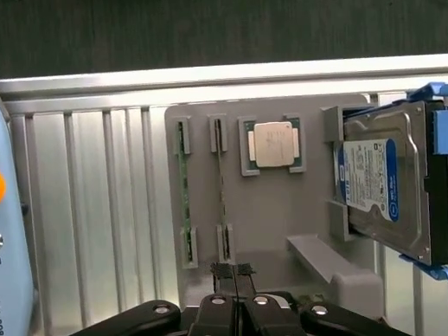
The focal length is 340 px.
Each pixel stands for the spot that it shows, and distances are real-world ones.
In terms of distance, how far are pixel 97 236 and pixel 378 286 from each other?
10.49 inches

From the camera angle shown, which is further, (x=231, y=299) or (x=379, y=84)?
(x=379, y=84)

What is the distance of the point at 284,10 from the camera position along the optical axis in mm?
1204

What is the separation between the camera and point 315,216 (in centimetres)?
35.3

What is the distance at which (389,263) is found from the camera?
367mm

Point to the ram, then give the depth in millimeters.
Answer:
[222,186], 343 millimeters

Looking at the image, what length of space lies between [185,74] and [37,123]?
0.523 ft

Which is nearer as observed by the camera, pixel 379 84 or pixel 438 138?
pixel 438 138

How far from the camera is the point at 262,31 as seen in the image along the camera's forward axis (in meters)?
1.20

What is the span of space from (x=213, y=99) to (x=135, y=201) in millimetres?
132

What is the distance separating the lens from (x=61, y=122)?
34.4 centimetres

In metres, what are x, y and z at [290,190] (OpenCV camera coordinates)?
(0.067, 0.023, 0.350)

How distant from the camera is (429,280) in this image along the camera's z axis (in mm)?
371

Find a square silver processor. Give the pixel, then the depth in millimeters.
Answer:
(272,143), 334 millimeters

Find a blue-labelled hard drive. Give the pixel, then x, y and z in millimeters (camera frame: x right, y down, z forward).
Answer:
[378, 186], at (117, 14, 260)

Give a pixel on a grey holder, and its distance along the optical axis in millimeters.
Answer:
(288, 216), 351 millimeters

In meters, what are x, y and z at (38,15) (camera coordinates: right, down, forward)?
(-0.640, -0.523, 1.150)

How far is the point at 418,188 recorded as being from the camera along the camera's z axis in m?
0.21

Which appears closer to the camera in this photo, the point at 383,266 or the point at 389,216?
the point at 389,216

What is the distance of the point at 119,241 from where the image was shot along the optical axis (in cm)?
35.3

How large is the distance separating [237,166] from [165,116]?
88 mm
